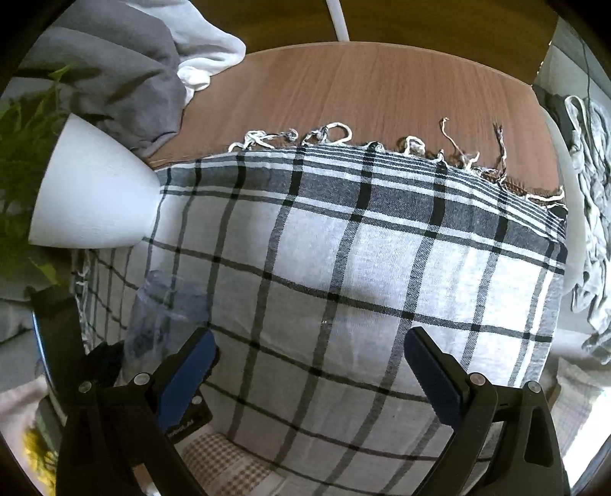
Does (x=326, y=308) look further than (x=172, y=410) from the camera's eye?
Yes

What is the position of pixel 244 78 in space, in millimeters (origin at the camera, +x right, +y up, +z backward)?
(-85, 243, -233)

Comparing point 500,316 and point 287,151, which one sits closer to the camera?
point 500,316

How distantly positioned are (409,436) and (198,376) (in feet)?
0.533

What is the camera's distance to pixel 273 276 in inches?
7.12

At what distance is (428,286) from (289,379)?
125 millimetres

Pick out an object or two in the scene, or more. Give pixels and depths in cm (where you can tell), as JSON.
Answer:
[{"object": "cloth", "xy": [382, 267], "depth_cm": 15.8}, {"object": "brown-checked paper cup", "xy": [225, 462]}, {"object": "wooden table", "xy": [382, 88], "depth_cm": 17.7}]

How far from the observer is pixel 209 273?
200 mm

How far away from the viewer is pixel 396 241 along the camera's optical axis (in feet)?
0.512

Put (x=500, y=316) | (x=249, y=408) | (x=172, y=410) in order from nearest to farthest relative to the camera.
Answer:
(x=172, y=410), (x=500, y=316), (x=249, y=408)

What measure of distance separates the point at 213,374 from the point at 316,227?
0.163 m

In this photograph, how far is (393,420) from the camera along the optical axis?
0.141 m

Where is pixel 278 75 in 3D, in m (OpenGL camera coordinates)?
(-0.036, 0.224, -0.216)

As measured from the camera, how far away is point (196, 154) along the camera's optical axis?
0.762 ft

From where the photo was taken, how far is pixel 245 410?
0.176 metres

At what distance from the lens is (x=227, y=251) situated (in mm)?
196

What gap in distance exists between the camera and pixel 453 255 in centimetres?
14.3

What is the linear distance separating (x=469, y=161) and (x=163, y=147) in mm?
362
